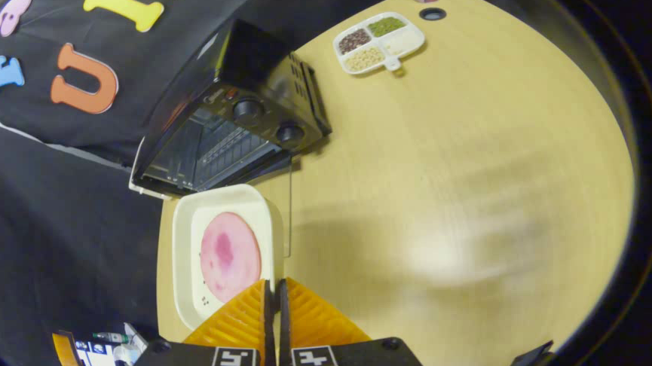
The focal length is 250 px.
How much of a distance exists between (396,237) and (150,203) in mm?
1176

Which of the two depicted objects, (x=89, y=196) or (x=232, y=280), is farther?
(x=89, y=196)

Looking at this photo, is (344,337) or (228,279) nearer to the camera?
(344,337)

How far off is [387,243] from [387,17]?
1.503 feet

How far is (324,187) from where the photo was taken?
1.175 ft

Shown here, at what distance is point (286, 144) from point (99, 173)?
1.05m

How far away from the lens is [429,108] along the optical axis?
292mm

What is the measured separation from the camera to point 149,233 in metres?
0.97

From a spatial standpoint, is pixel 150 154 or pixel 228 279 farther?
pixel 150 154

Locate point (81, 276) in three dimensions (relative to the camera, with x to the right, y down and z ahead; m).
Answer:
(-1.144, 0.539, 0.634)

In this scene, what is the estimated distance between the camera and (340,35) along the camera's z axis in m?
0.43

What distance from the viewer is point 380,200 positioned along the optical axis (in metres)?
0.30

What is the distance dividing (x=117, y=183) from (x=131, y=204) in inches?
5.56

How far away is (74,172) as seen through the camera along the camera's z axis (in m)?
0.64

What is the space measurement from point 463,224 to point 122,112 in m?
1.03

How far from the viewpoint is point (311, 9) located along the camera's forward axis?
49.6 centimetres

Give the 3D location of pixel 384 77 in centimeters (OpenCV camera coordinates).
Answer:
(10.2, -18.9, 35.1)

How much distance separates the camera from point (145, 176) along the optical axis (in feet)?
1.28

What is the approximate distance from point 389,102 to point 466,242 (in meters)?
0.24

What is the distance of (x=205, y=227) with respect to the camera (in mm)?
207

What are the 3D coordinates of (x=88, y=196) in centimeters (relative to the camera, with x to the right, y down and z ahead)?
(-105.2, 7.0, 70.2)

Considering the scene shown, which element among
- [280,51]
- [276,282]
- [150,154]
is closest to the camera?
[276,282]

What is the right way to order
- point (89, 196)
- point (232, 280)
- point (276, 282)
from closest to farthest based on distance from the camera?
point (276, 282) → point (232, 280) → point (89, 196)
